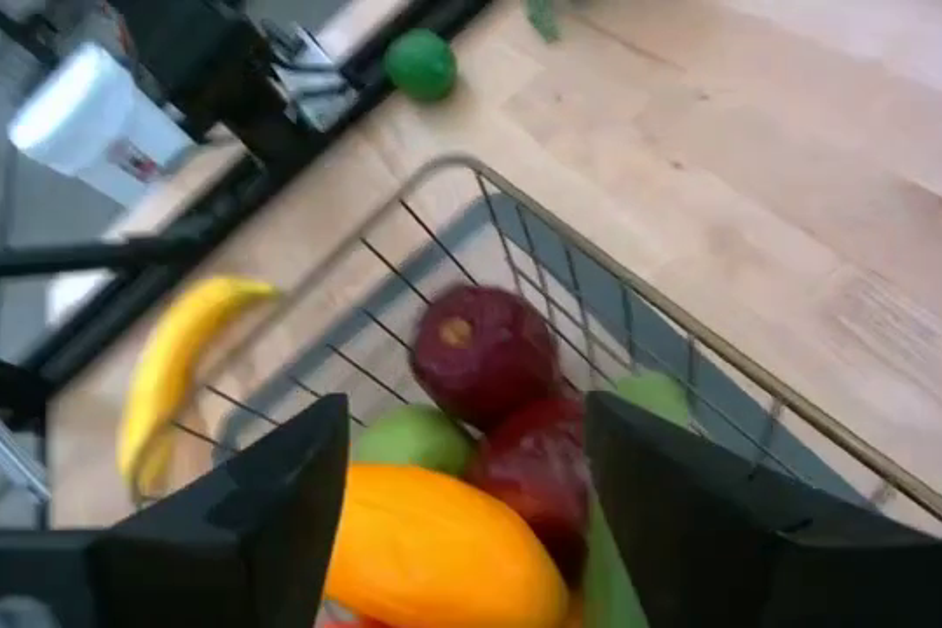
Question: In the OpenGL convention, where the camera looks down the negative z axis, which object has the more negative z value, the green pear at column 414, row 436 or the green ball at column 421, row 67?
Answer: the green ball

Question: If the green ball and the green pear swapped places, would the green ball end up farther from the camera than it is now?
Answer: no

